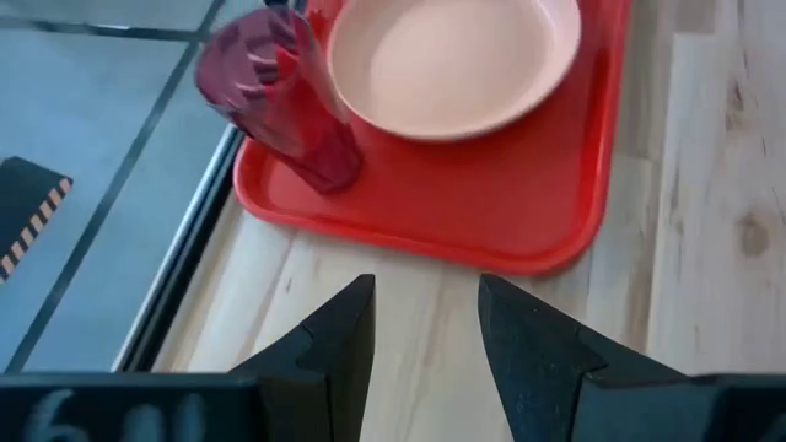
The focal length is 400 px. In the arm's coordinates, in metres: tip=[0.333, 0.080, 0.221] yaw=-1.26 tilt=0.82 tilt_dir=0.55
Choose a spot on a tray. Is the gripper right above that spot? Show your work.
Tray: pixel (489, 201)
Spot straight below the gripper: (480, 369)
Error right in the picture ~ 0.020 m
Error up in the picture ~ 0.143 m
Picture right, in the arm's axes = (cos(yaw), sin(yaw)) = (cos(-1.26), sin(-1.26)) = (0.306, -0.952)
Picture up, in the arm's axes = (-sin(yaw), cos(yaw)) = (0.952, 0.306)
Move = error right * picture right + error up * picture up = 0.020 * (0.306, -0.952) + 0.143 * (0.952, 0.306) = (0.142, 0.025) m
Target = tip + move = (0.333, 0.080) + (0.142, 0.025) = (0.475, 0.105) m
Length of the move = sqrt(0.142**2 + 0.025**2) = 0.144 m
Lined up (within 0.02 m)? 0.144 >= 0.02, so no
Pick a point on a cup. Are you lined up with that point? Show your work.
Cup: pixel (241, 71)
Spot straight below the gripper: (480, 369)
Error right in the picture ~ -0.154 m
Error up in the picture ~ 0.206 m
Picture right, in the arm's axes = (cos(yaw), sin(yaw)) = (cos(-1.26), sin(-1.26)) = (0.306, -0.952)
Picture up, in the arm's axes = (-sin(yaw), cos(yaw)) = (0.952, 0.306)
Move = error right * picture right + error up * picture up = -0.154 * (0.306, -0.952) + 0.206 * (0.952, 0.306) = (0.149, 0.210) m
Target = tip + move = (0.333, 0.080) + (0.149, 0.210) = (0.482, 0.290) m
Length of the move = sqrt(0.149**2 + 0.210**2) = 0.257 m
Lined up (within 0.02 m)? 0.257 >= 0.02, so no
